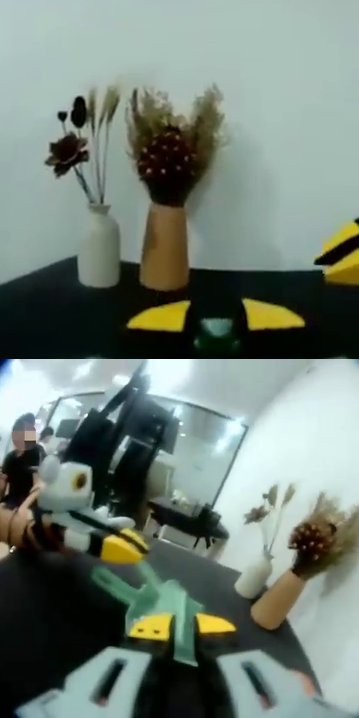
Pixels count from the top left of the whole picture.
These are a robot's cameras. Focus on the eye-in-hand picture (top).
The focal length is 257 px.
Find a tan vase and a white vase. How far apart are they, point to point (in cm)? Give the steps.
Tan vase: pixel (165, 247), depth ≈ 38.4 cm
White vase: pixel (99, 251), depth ≈ 36.1 cm
Difference in the image plane ≈ 10.6 cm
Depth difference = 38.4 - 36.1 = 2.3 cm
Total distance = sqrt(difference in the image plane^2 + depth difference^2) = sqrt(10.6^2 + 2.3^2) = 10.8 cm
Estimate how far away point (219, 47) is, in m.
0.553
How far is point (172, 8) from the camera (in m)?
0.559
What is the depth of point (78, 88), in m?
0.548
